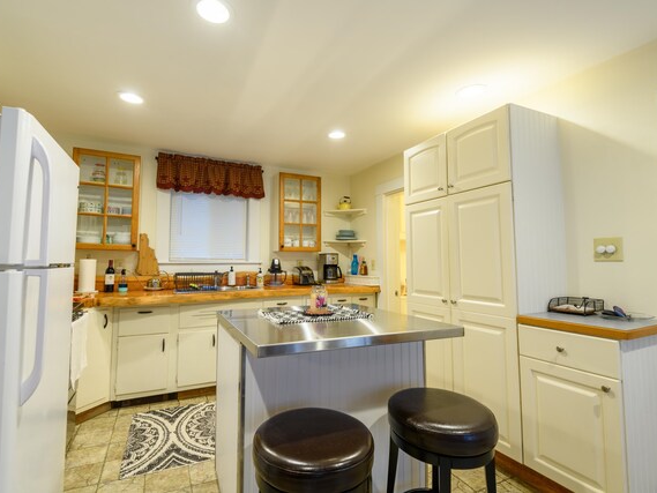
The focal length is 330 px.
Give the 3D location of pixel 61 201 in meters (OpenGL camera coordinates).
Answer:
(-1.07, 0.18, -1.28)

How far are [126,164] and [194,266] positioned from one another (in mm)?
1217

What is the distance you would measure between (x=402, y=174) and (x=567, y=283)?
1.85 metres

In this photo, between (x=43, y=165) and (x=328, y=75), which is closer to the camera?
(x=43, y=165)

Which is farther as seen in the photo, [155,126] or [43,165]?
[155,126]

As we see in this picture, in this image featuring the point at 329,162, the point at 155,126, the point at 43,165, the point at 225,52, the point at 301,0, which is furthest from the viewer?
the point at 329,162

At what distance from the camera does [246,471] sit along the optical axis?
132 centimetres

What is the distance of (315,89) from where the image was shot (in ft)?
7.40

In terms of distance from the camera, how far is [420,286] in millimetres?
2568

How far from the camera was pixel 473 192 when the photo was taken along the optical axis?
215cm

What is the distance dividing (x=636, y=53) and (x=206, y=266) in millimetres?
3719

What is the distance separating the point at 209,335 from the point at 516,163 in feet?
8.88

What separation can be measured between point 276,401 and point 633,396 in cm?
158

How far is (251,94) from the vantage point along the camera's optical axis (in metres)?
2.30

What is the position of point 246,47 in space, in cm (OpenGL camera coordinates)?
(-46, 110, -180)

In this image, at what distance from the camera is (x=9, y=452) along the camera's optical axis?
891 mm

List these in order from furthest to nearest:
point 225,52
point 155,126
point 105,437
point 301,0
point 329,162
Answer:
point 329,162 > point 155,126 > point 105,437 > point 225,52 > point 301,0

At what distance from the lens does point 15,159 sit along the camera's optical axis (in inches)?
34.9

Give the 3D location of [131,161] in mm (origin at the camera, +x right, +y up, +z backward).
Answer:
(-1967, 848, -3196)

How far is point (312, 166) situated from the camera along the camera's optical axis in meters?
4.07

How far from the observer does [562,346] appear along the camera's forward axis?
1.69 meters

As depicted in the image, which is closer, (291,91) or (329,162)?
(291,91)

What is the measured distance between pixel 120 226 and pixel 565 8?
12.0 feet
